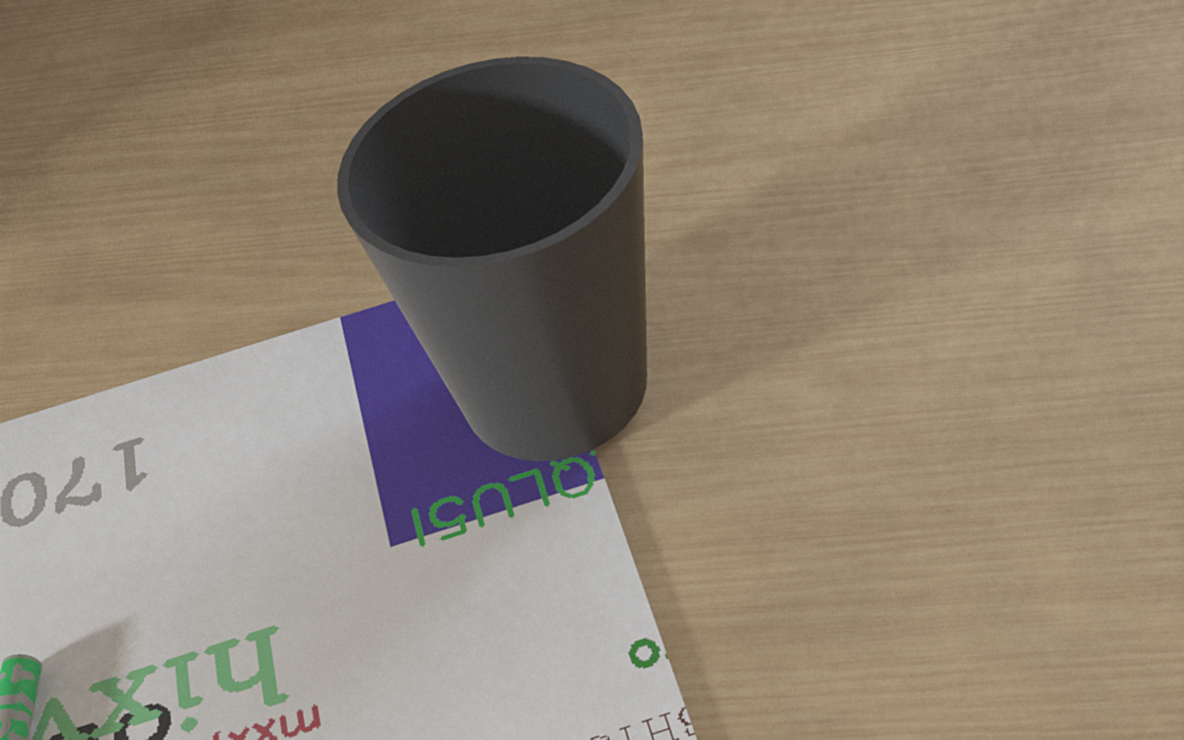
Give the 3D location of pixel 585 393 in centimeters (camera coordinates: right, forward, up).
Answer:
(-0.2, 42.3, -0.6)

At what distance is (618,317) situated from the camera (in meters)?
0.41

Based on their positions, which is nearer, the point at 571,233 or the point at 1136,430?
the point at 571,233

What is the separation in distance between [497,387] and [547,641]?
69 millimetres

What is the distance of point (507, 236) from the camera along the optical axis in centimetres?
45.6

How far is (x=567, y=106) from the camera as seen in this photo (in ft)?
1.39

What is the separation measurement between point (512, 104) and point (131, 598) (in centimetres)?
17.6

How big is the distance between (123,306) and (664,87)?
0.20 metres

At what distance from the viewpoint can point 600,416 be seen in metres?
0.43

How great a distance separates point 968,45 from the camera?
0.54 m

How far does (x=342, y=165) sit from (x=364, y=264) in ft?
0.39

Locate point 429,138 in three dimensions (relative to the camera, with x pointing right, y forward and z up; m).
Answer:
(-0.045, 0.427, 0.064)

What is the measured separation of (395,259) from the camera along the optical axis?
0.38m

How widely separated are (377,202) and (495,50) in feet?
0.61

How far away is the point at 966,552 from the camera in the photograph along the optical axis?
1.329 ft

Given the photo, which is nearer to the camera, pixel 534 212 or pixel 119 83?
pixel 534 212

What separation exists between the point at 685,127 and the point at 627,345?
0.14m

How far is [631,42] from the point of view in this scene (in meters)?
0.57

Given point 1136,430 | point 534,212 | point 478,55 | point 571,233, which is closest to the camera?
point 571,233

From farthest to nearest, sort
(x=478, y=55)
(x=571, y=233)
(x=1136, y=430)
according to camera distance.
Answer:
(x=478, y=55) > (x=1136, y=430) > (x=571, y=233)

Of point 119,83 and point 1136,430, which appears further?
point 119,83

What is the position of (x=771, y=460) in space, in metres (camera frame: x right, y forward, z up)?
(0.051, 0.436, -0.025)

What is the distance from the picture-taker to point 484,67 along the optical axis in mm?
420
